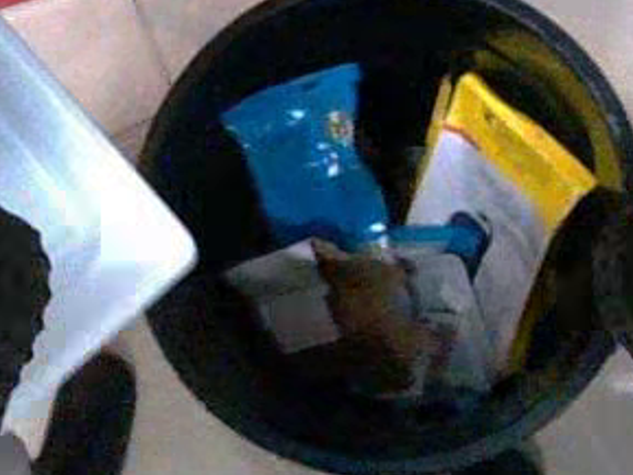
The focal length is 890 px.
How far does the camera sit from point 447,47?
1.689 ft

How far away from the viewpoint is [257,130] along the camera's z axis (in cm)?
51.8

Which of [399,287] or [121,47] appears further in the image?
[121,47]

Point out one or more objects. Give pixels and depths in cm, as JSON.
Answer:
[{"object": "round black rubbish bin", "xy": [233, 364], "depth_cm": 51.0}, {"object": "yellow-and-white packet", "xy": [504, 169], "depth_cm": 52.0}, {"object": "blue packet", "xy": [309, 156], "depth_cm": 52.3}]

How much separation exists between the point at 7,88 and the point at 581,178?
0.32m

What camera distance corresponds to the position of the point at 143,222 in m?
0.27

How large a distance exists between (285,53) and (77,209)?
10.13 inches

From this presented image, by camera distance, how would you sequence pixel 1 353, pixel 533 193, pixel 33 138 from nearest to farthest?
pixel 1 353 → pixel 33 138 → pixel 533 193

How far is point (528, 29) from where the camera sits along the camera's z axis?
1.443 feet

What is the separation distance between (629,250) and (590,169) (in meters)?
0.40

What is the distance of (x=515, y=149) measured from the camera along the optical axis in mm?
506

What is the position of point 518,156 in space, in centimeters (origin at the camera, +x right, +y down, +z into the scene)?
(11.4, -4.7, 50.7)

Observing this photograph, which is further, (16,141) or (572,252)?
(572,252)

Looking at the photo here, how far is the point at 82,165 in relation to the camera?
271 millimetres

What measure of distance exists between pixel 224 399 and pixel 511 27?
0.24 metres

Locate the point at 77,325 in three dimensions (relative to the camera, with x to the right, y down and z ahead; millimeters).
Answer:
(-71, 26, 263)

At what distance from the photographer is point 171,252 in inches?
10.58

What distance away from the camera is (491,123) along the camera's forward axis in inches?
20.26
